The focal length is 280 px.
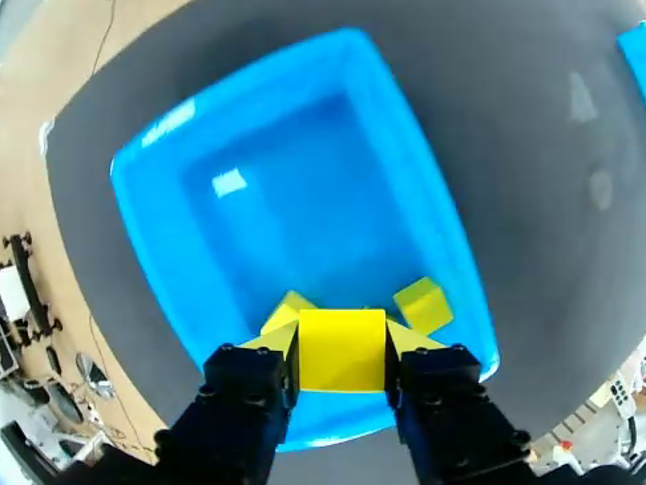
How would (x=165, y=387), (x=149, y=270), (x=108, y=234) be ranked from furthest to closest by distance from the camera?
(x=165, y=387), (x=108, y=234), (x=149, y=270)

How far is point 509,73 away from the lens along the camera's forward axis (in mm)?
175

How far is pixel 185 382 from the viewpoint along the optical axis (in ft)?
0.76

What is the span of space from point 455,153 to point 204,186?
0.642 feet

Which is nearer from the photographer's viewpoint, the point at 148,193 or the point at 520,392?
the point at 148,193

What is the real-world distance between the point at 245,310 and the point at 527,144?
27.6 cm

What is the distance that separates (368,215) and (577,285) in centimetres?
24.5

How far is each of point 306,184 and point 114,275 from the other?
20.9 centimetres

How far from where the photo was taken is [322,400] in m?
0.20

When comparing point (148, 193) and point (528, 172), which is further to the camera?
point (528, 172)

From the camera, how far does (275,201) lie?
20.0 cm

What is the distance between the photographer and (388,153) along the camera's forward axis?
0.17 metres

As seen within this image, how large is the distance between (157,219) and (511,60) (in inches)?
12.54

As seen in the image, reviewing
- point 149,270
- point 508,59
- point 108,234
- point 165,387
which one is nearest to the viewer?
point 149,270

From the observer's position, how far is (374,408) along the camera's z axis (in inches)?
6.43

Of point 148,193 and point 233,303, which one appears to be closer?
point 148,193

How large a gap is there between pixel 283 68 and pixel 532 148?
215 mm

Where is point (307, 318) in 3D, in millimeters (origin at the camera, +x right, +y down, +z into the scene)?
(-6, 29, 105)

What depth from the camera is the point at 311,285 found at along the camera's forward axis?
8.20 inches

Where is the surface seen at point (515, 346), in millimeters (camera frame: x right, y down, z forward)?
(184, 107, 213)

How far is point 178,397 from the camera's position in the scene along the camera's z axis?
0.24 metres

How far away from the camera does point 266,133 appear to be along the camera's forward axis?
0.629 ft

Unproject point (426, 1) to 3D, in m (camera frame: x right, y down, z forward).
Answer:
(0.089, -0.213, 0.168)
